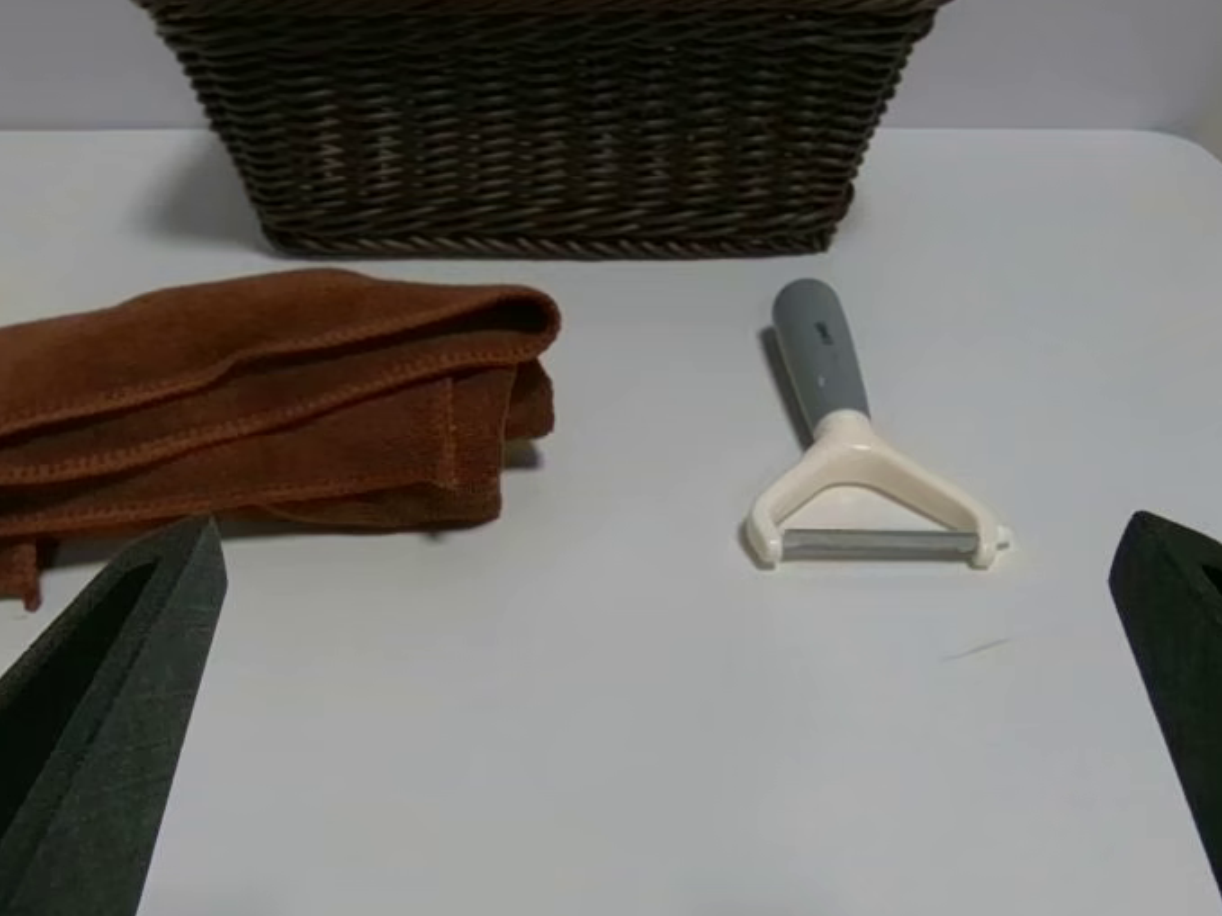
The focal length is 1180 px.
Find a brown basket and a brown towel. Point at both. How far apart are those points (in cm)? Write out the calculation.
Brown basket: pixel (486, 101), depth ~ 43.3 cm
Brown towel: pixel (303, 393), depth ~ 30.5 cm
Difference in the image plane ~ 13.8 cm
Depth difference = 43.3 - 30.5 = 12.8 cm
Total distance = sqrt(difference in the image plane**2 + depth difference**2) = sqrt(13.8**2 + 12.8**2) = 18.8 cm
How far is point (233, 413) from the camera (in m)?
0.304
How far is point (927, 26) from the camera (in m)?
0.405
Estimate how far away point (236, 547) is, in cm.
32.1
